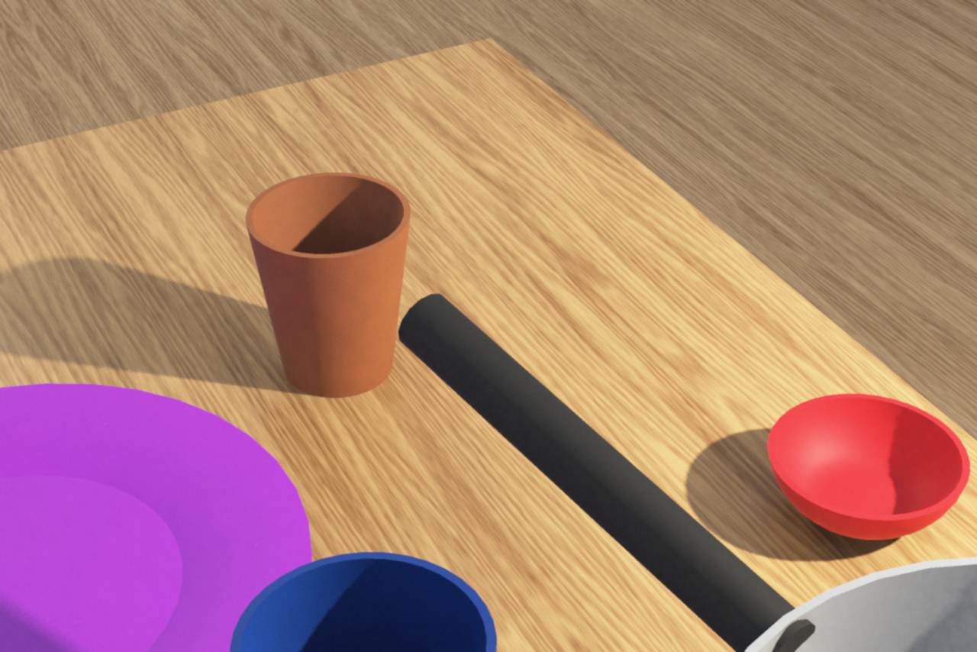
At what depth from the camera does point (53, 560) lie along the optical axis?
0.680 meters

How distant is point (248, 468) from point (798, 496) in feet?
0.744

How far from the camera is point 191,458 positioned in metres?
0.721

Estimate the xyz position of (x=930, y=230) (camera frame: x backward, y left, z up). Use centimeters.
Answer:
(-215.3, -55.9, 12.0)

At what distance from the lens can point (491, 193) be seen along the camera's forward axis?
92.2 cm

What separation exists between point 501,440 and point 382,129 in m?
0.294

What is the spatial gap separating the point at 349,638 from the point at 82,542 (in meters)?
0.195

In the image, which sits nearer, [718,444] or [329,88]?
[718,444]

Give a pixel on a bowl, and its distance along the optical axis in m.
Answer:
[867,465], 0.726 m

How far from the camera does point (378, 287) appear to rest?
740mm

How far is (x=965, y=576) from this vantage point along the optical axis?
518mm

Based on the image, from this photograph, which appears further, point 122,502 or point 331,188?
point 331,188

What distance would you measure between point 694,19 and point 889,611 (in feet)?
7.321

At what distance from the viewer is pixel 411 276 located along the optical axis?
855 mm

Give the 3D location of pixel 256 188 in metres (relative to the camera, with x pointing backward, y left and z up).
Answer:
(-0.928, 0.126, 0.075)

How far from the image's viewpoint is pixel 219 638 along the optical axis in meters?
0.635

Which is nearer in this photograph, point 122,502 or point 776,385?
point 122,502

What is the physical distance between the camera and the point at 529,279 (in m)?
0.853
